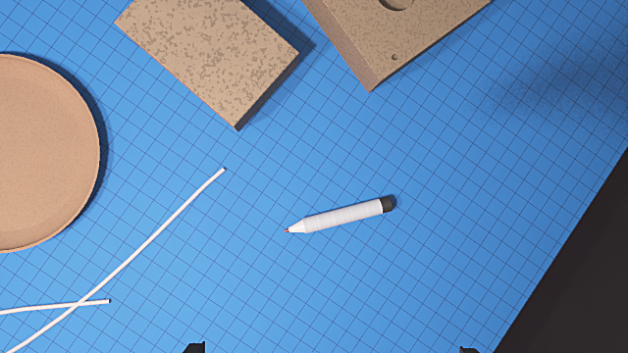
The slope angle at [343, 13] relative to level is 0 degrees.
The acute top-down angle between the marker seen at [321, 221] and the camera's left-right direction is 14 degrees.
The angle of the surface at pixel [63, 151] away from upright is 90 degrees.
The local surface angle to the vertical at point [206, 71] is 90 degrees.
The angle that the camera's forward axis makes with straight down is 4 degrees.
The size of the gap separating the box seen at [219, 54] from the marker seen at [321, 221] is 0.104 meters.
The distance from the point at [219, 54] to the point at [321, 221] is 0.178 meters.
